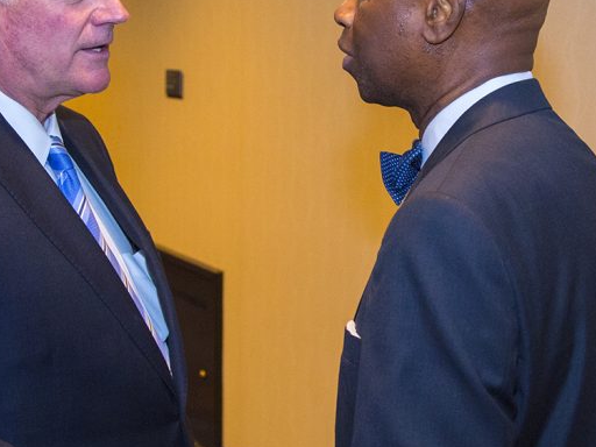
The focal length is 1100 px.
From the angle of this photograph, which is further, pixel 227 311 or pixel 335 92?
pixel 227 311

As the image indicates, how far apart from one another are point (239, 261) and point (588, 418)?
3107 millimetres

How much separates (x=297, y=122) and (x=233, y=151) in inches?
22.5

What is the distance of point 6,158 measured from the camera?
5.61ft

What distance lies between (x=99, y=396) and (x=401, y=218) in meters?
0.61

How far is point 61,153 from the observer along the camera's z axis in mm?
1946

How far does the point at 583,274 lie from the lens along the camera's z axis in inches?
57.1

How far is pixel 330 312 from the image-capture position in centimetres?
386

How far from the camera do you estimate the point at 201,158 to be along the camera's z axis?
15.7 ft

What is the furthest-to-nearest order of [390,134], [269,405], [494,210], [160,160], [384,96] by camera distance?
[160,160]
[269,405]
[390,134]
[384,96]
[494,210]

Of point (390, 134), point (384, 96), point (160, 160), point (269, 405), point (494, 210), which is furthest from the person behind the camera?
point (160, 160)

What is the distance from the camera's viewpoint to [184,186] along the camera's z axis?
4976 millimetres

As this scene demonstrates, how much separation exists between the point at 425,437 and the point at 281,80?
2864 millimetres

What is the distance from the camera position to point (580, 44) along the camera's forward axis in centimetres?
281

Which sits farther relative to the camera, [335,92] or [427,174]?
[335,92]

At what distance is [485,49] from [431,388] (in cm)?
48

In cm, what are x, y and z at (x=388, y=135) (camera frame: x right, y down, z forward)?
(28, -28, 348)

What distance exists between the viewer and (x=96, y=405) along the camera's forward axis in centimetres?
173

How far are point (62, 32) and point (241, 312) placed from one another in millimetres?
2779

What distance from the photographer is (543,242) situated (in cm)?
140

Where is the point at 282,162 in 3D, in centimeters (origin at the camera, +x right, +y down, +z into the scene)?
(-6, -23, 414)

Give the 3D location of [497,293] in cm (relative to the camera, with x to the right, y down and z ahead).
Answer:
(24, 9, 135)

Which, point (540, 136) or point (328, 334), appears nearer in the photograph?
point (540, 136)
